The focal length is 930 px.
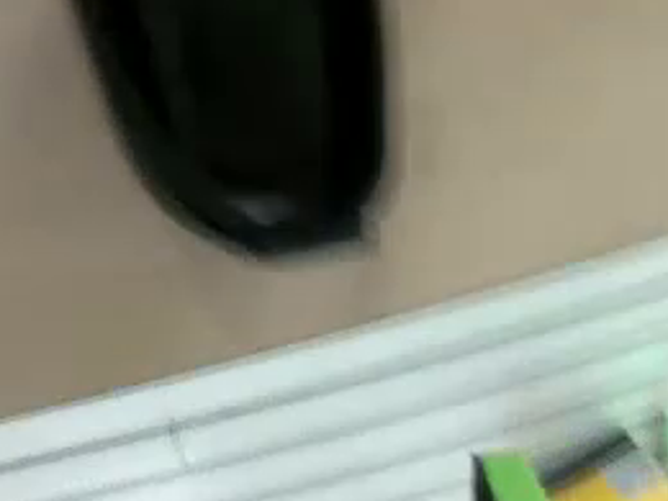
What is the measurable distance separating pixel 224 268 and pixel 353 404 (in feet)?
0.720

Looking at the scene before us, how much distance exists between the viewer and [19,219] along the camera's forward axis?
0.283 metres

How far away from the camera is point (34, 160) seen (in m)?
0.277

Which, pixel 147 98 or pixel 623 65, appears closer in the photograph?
pixel 147 98

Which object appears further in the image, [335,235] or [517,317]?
[517,317]

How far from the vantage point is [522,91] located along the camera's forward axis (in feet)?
1.029

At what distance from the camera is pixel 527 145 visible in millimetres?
322

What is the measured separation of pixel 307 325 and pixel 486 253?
0.070 metres

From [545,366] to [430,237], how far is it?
0.237 meters

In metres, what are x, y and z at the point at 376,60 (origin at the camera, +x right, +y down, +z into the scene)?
(0.010, -0.042, 0.205)

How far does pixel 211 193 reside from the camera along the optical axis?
0.665 ft

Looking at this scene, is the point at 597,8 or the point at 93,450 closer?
the point at 597,8

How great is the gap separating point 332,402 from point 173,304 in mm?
214

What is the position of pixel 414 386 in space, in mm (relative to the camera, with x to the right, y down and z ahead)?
(46, 75, 514)

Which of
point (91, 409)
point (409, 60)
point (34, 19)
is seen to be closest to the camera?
point (34, 19)

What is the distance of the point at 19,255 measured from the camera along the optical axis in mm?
287

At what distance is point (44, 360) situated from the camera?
30.3 centimetres

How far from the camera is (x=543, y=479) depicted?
566 mm

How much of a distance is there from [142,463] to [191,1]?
0.351m

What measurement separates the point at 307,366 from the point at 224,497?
92 millimetres

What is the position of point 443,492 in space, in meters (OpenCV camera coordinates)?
(0.068, 0.144, 0.550)

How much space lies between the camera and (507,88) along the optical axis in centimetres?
31.2

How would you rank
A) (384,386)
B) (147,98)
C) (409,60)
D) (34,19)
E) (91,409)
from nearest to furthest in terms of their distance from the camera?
(147,98) → (34,19) → (409,60) → (91,409) → (384,386)
